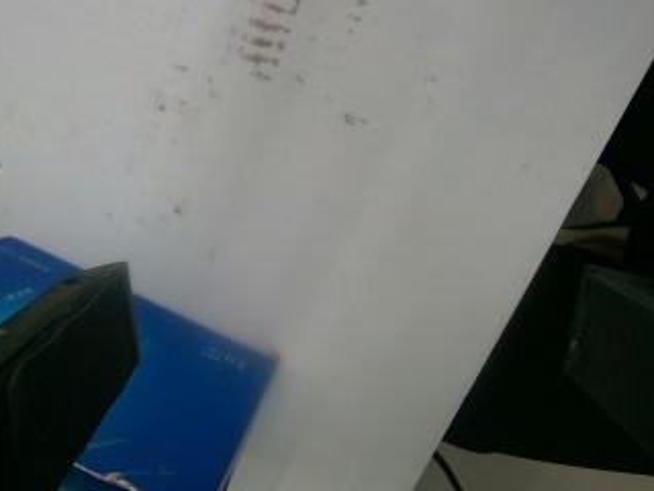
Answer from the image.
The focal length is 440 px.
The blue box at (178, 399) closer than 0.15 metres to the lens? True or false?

false

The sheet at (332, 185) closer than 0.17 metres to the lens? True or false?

false

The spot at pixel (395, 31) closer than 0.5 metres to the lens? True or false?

true

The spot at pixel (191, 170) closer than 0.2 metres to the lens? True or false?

false

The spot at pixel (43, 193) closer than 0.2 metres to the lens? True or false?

false

